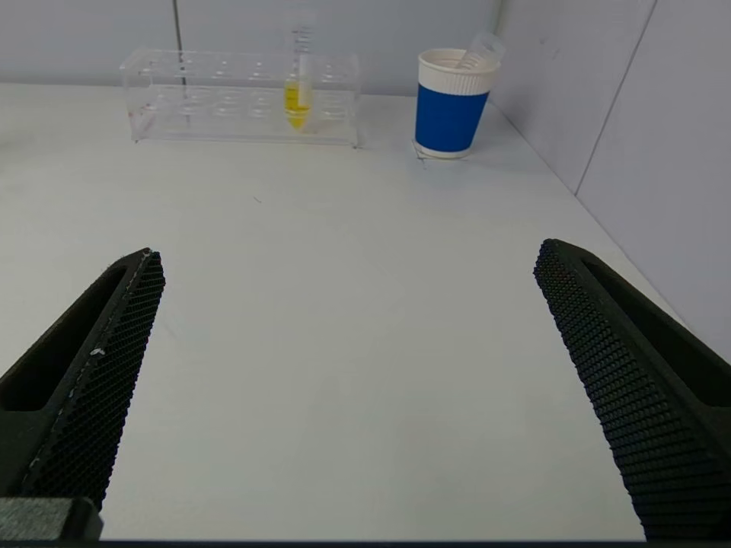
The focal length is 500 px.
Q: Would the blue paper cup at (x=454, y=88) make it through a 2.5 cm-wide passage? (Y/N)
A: N
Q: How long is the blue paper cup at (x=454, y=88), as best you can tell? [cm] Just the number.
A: 11.0
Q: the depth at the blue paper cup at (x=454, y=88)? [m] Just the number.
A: 0.457
